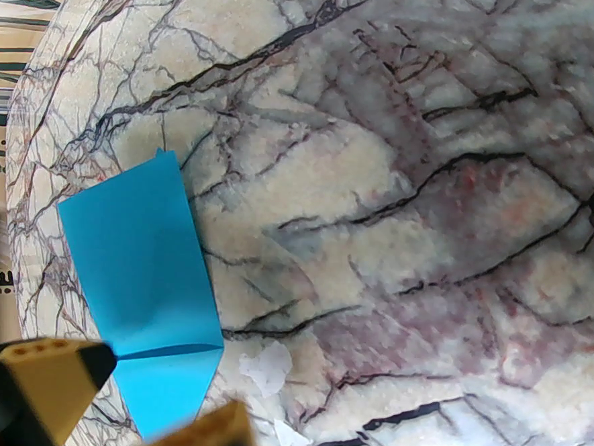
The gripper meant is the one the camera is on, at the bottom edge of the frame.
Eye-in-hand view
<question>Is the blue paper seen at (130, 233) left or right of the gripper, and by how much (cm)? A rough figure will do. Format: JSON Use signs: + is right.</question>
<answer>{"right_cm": -11}</answer>
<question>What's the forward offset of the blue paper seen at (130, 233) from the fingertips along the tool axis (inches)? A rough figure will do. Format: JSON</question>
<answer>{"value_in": 5}</answer>
